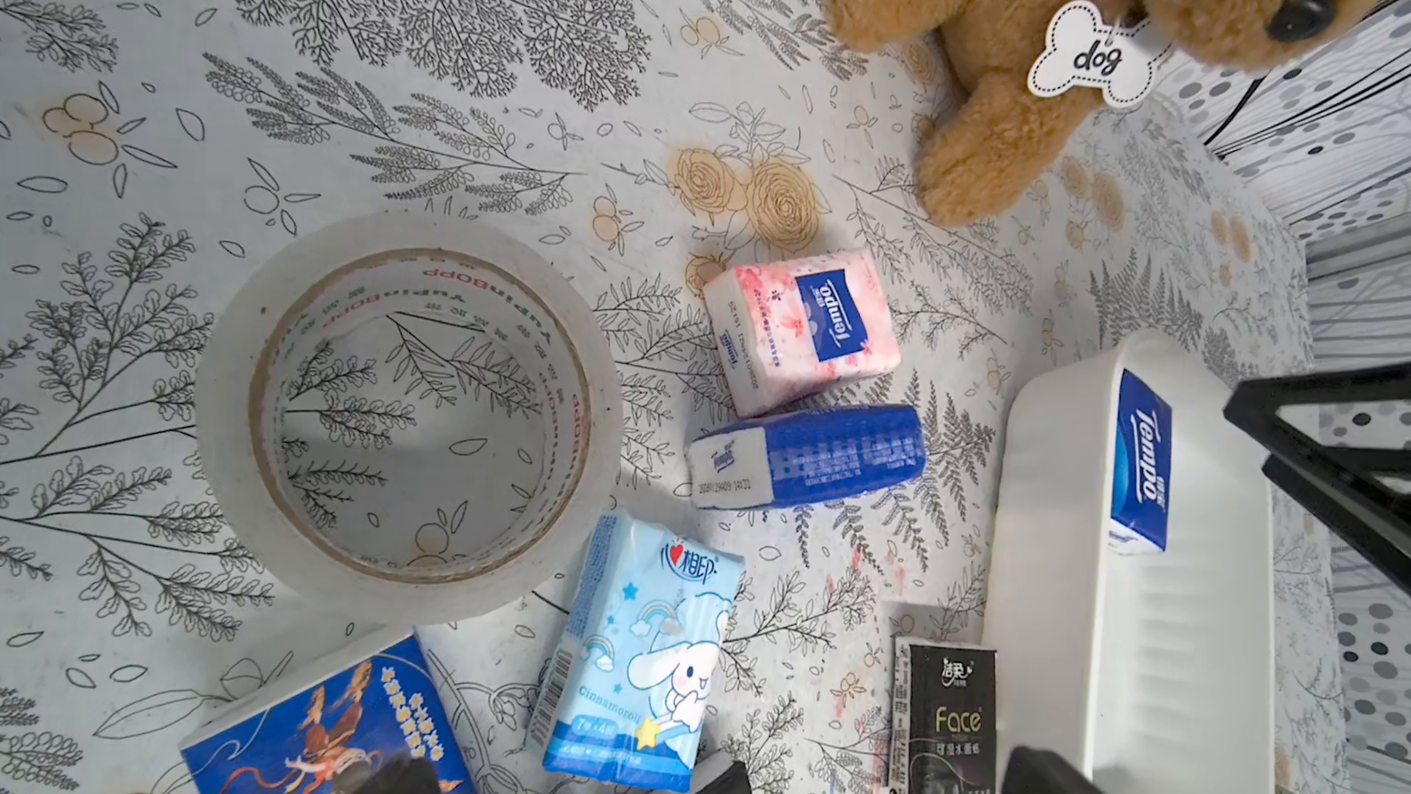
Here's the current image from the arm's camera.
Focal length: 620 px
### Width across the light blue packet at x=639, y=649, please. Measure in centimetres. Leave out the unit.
5.0

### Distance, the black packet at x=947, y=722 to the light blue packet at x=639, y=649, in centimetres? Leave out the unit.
14.8

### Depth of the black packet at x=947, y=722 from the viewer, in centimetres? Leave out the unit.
25.7

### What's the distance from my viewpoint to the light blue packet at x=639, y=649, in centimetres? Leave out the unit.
18.9

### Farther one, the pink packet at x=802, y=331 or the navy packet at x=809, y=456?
pink packet

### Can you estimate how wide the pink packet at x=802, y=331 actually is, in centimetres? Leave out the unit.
4.8

